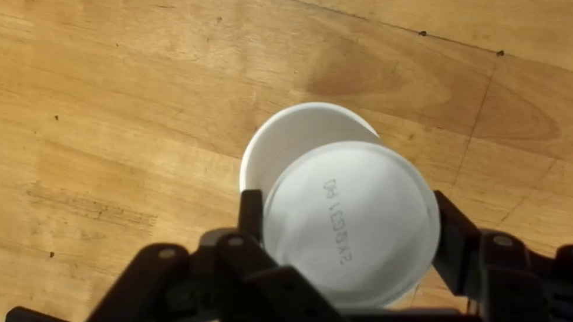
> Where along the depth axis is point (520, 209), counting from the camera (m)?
0.405 m.
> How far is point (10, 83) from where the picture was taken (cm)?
40.9 cm.
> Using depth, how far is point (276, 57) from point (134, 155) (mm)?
167 mm.
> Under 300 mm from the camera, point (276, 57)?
Nope.
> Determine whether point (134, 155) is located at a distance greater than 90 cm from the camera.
Nope.
